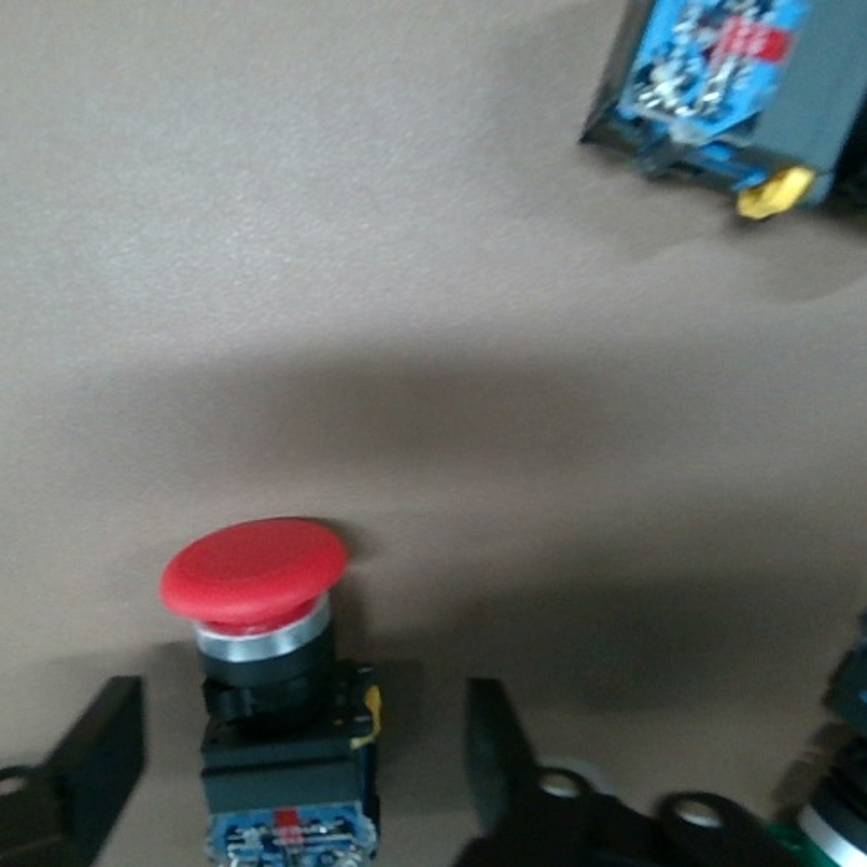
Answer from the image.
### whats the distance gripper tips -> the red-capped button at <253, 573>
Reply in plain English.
Straight-line range from the fingertips to the red-capped button at <253, 573>: 1.7 inches.

